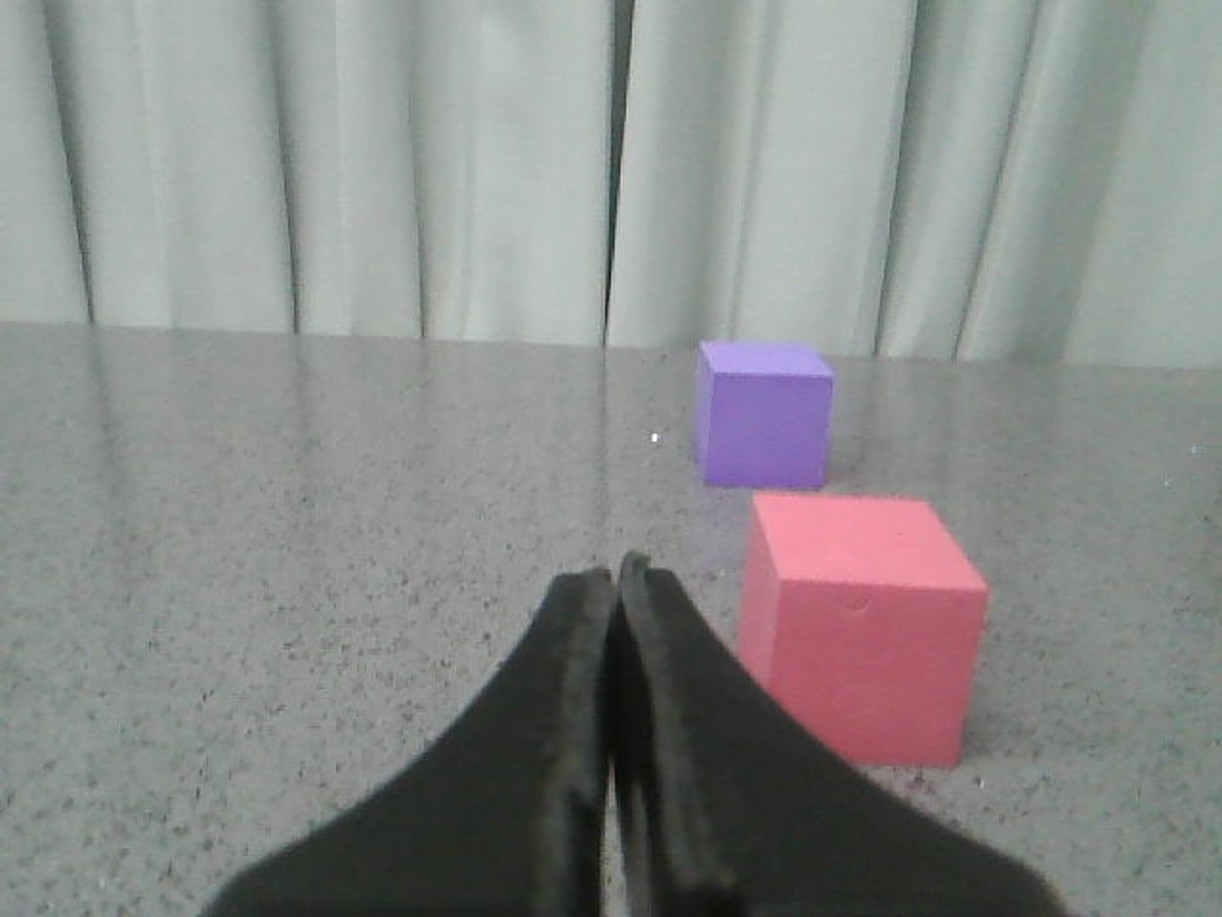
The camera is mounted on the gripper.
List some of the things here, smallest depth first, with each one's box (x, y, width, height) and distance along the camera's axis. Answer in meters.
pink block: [739, 493, 248, 273]; 0.266 m
purple block: [695, 342, 139, 145]; 0.465 m
white curtain: [0, 0, 1222, 367]; 0.704 m

